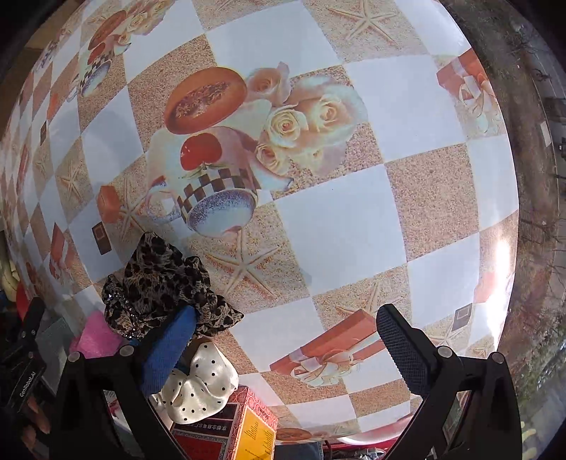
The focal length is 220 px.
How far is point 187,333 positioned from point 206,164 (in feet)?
0.303

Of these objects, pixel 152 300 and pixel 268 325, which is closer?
pixel 152 300

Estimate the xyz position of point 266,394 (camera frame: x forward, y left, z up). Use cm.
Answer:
(17.4, 1.8, -14.8)

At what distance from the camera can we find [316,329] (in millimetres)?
143

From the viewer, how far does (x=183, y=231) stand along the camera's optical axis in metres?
0.126

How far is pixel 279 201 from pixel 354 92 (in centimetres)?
7.6

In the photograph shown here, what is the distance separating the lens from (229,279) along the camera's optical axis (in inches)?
5.27

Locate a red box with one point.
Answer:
(230, 428)

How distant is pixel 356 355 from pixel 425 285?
0.076 m

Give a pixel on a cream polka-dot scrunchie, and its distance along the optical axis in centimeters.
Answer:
(200, 386), 12.1 centimeters

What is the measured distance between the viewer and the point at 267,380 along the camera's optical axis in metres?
0.166

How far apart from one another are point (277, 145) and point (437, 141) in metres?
0.096

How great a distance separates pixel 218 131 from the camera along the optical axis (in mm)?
106

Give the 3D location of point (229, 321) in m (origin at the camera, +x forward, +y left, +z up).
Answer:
(0.132, 0.036, -0.052)

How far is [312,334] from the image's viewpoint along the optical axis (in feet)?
0.475

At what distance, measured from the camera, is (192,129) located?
0.348ft

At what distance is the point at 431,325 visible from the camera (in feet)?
0.450

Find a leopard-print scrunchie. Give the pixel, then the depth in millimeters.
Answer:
(162, 286), 117 millimeters

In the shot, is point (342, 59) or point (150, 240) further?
point (150, 240)

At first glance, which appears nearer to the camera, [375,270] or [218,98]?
[218,98]
